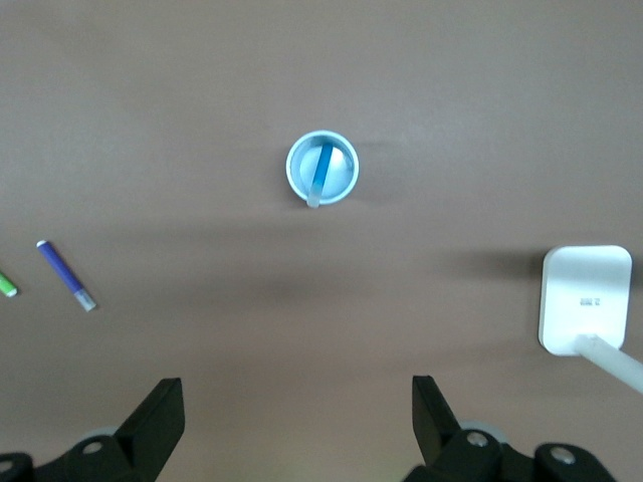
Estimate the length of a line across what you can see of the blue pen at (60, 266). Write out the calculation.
Real span ≈ 13.1 cm
Edges: (41, 241), (92, 308)
Apparent span = sqrt((92 - 41)^2 + (308 - 241)^2) = 84 px
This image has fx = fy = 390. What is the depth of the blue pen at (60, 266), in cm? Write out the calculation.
Depth = focal length * real span / apparent span = 390 * 13.1 / 84 = 60.8 cm
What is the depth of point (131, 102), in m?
0.574
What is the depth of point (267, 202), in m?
0.590
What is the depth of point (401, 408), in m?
0.638
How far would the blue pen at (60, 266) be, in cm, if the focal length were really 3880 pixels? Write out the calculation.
Depth = focal length * real span / apparent span = 3880 * 13.1 / 84 = 605.1 cm
